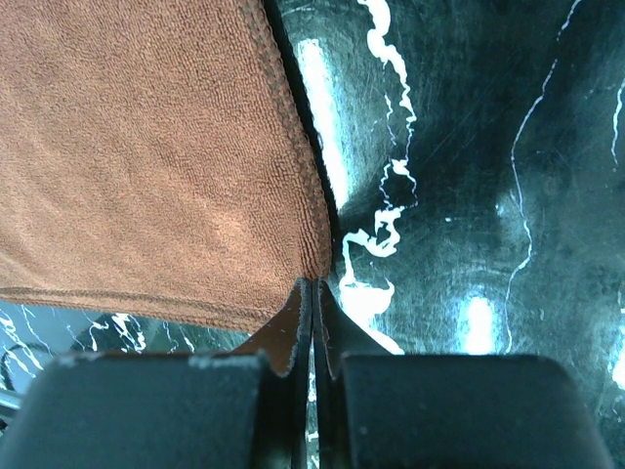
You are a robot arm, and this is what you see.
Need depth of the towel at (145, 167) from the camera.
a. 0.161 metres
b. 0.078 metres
a. 0.161 metres

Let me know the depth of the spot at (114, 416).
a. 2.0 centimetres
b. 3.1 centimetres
b. 3.1 centimetres

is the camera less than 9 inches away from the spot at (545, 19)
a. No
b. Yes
b. Yes

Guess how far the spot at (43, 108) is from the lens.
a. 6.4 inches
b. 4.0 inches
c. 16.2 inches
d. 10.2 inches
a. 6.4 inches

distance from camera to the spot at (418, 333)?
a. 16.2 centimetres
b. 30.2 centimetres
a. 16.2 centimetres

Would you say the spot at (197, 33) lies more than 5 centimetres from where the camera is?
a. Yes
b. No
a. Yes

